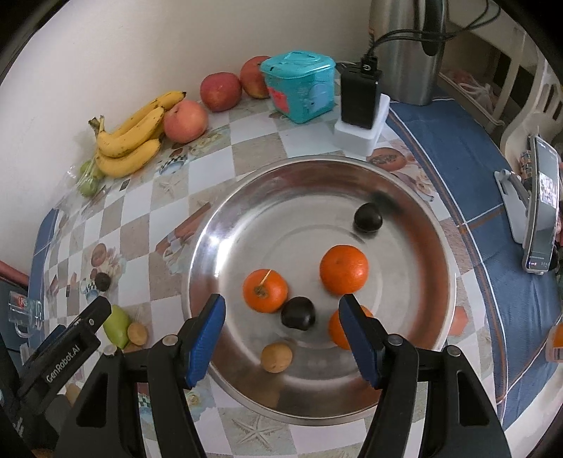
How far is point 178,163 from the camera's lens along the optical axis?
27.9 cm

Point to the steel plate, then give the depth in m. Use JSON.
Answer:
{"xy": [299, 211], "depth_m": 0.212}

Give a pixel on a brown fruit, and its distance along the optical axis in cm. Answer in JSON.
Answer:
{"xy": [277, 357], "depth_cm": 14.9}

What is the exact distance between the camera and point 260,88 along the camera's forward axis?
11.02 inches

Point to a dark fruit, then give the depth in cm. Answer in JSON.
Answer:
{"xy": [298, 312], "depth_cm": 15.9}

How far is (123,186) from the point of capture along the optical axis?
0.298m

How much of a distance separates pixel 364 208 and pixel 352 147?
0.091 meters

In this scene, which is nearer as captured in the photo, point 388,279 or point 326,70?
point 388,279

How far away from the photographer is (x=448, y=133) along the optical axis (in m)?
0.217

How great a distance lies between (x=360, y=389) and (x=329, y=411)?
0.031 meters

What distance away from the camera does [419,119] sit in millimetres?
234

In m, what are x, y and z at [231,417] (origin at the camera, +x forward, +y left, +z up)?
(0.152, 0.047, -0.166)

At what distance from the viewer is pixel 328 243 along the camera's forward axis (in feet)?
0.647

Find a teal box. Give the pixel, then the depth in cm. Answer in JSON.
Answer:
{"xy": [299, 87], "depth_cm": 20.7}

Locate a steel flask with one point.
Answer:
(411, 49)

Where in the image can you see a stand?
(511, 206)

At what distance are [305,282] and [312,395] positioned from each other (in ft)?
0.331

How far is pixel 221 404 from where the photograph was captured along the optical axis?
15.8cm

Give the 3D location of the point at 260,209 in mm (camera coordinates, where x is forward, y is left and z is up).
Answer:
(215, 19, 33)

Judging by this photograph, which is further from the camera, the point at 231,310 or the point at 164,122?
the point at 164,122

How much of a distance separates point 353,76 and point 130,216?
1.103 feet

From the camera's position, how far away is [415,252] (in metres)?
0.168

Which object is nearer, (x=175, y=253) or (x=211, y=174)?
(x=175, y=253)
